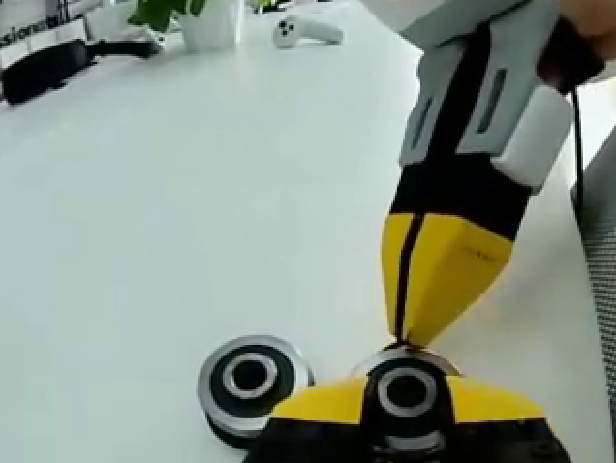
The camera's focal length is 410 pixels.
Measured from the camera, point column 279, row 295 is 0.20 m away.
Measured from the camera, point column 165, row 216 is 0.27 m away.
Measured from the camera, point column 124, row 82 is 0.65 m away.
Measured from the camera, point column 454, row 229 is 0.12 m away.
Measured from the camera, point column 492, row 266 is 0.12 m away.
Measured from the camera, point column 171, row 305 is 0.20 m away.
